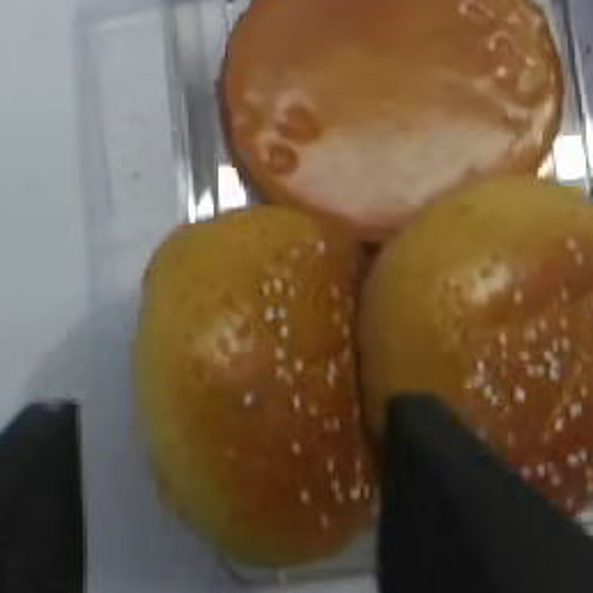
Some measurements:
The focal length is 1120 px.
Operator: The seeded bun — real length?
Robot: approx. 8.4 centimetres
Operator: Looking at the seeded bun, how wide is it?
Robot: approx. 5.3 centimetres
